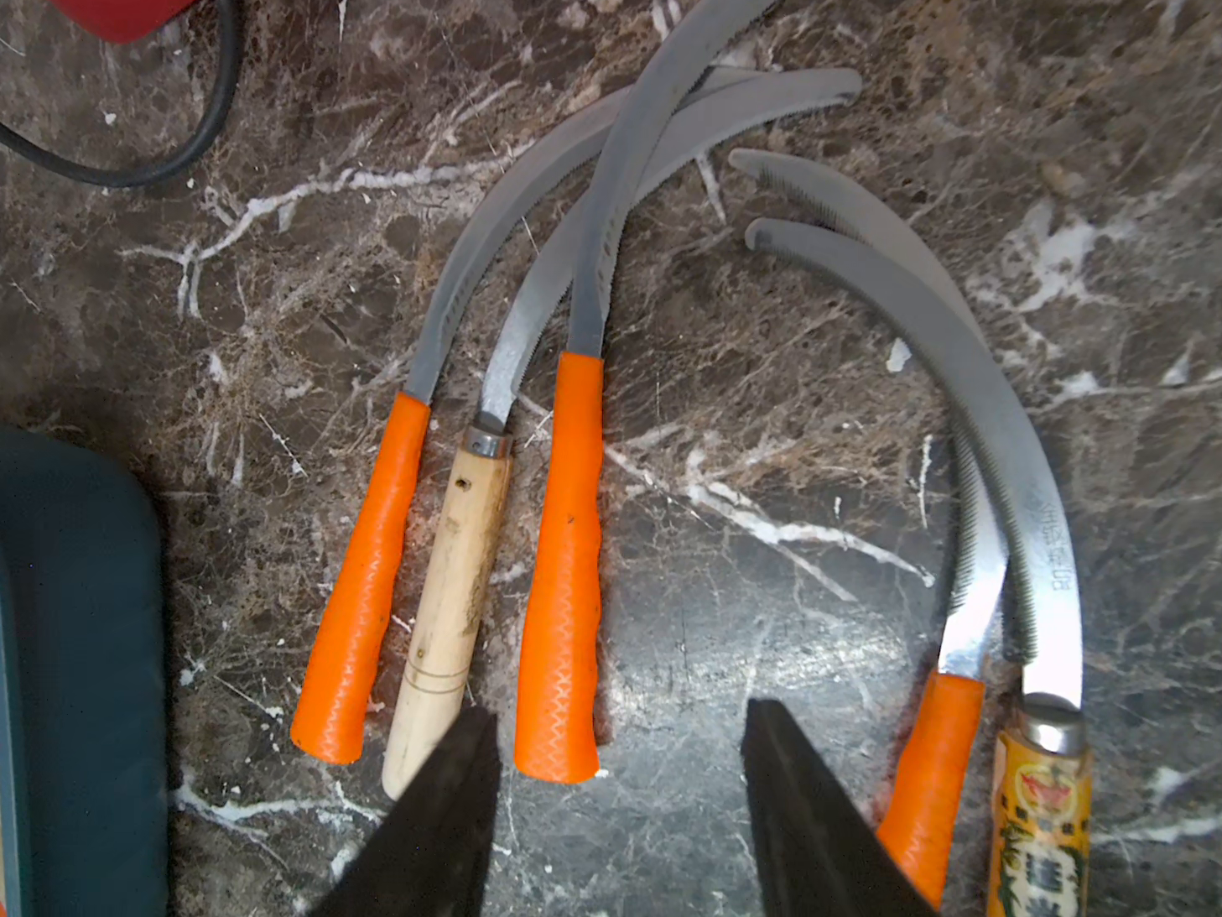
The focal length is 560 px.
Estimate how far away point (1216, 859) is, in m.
0.164
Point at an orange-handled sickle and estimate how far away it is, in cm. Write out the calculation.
Location: (330, 714)
Edges: (322, 759), (399, 394)
Apparent size = √((399 - 322)² + (759 - 394)²) = 373 px
Physical size ≈ 14.3 cm
Distance = focal length × physical size / apparent size = 560 × 14.3 / 373 = 21.5 cm
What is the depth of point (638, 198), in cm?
18.9
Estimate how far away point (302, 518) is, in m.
0.250
